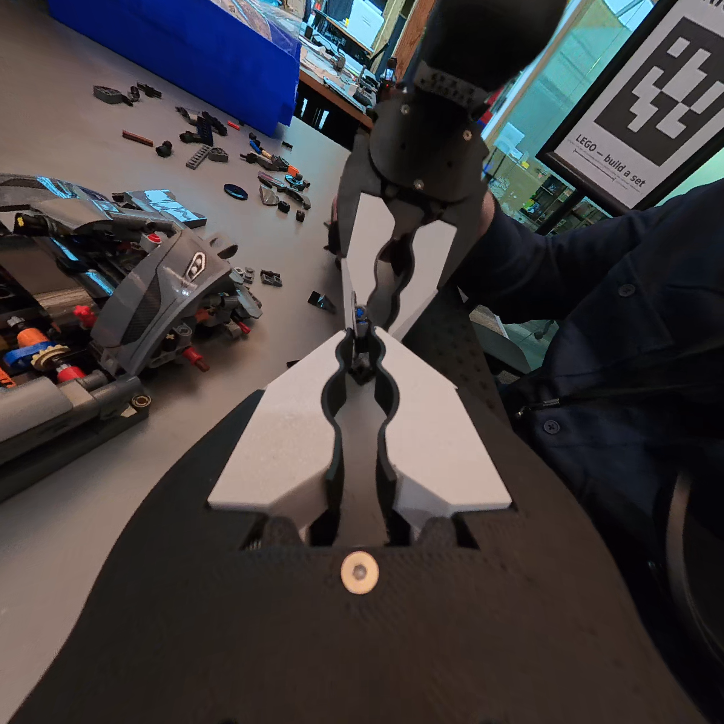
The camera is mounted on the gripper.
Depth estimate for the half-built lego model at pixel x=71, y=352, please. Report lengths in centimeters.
12.5cm
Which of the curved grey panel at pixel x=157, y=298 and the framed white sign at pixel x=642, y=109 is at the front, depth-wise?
The curved grey panel
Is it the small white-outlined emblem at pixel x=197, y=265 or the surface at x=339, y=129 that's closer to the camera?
The small white-outlined emblem at pixel x=197, y=265
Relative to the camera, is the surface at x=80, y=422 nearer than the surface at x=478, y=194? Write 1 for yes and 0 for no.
1
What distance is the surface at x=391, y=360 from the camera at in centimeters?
10.9cm
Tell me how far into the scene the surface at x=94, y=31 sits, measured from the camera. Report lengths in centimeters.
37.1cm
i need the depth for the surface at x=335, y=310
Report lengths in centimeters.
27.6cm
